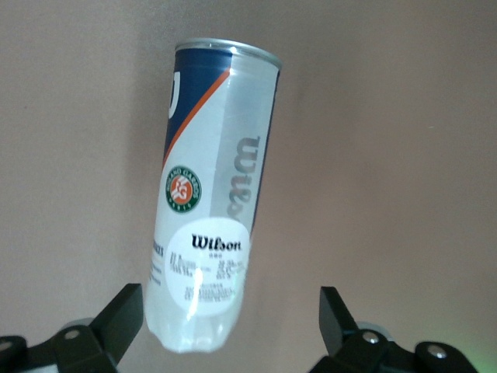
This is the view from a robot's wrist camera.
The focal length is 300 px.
Question: What's the left-right separation from the fingertips to the can at (207, 225)?
Answer: Should be 0.017 meters left.

Question: Forward gap along the gripper's axis between gripper tips and the can at (207, 225)?
Answer: Roughly 0.031 meters ahead of the tips.

